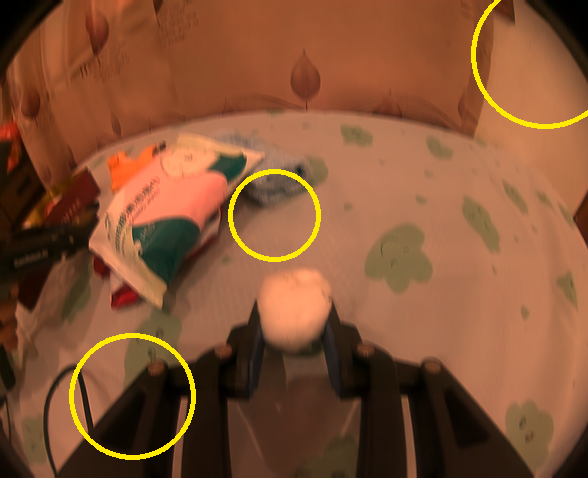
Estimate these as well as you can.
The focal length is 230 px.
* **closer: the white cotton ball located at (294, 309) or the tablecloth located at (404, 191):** The white cotton ball
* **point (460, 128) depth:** 28 centimetres
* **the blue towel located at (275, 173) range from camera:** 17 centimetres
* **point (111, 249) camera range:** 12 centimetres
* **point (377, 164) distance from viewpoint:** 22 centimetres
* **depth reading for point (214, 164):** 15 centimetres
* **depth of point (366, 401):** 6 centimetres
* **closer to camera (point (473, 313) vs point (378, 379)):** Point (378, 379)
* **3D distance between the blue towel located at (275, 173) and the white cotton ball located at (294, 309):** 11 centimetres
